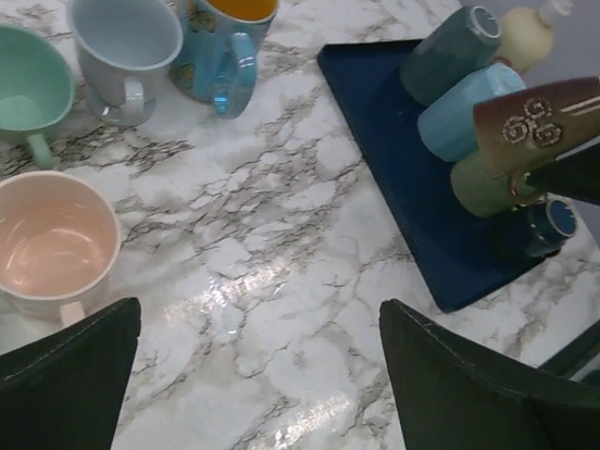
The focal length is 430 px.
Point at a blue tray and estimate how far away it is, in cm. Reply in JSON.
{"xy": [459, 263], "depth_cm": 51.8}
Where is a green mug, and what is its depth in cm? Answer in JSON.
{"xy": [7, 76], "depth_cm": 35.5}
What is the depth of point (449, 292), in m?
0.497
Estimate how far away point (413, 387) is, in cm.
11.4
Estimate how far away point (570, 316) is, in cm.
57.1
